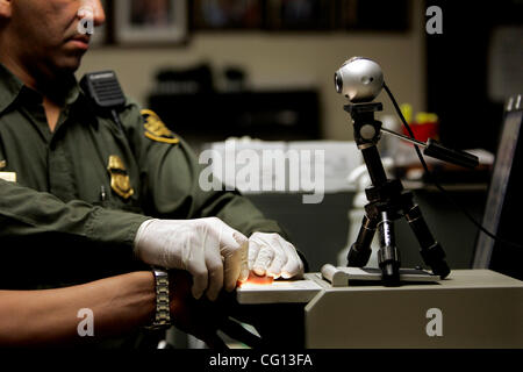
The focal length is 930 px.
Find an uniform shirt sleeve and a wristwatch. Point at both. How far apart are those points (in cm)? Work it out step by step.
Uniform shirt sleeve: pixel (184, 183), depth ≈ 146.0 cm
Wristwatch: pixel (160, 300), depth ≈ 111.1 cm
Gap across the image ≈ 14.2 cm
Depth gap = 146.0 - 111.1 = 34.9 cm
Straight-line distance = sqrt(gap across the image^2 + depth gap^2) = sqrt(14.2^2 + 34.9^2) = 37.7 cm
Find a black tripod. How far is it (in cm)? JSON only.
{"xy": [386, 207], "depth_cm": 110.6}
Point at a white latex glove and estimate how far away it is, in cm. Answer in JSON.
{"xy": [196, 251], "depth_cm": 111.1}
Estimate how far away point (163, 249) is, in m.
1.116
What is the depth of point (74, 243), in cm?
115.3
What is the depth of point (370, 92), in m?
1.069
